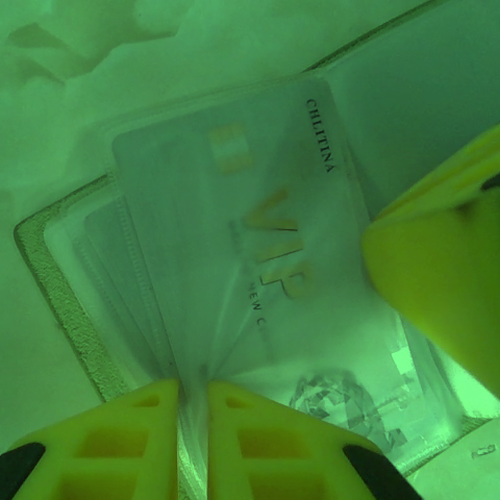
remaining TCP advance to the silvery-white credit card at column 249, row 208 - 2.3 cm
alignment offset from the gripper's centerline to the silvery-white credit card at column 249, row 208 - right by 1.3 cm, up by 3.9 cm
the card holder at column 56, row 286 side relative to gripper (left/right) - left
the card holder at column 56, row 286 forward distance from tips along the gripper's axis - 2.2 cm
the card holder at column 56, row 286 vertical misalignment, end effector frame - up by 1.8 cm
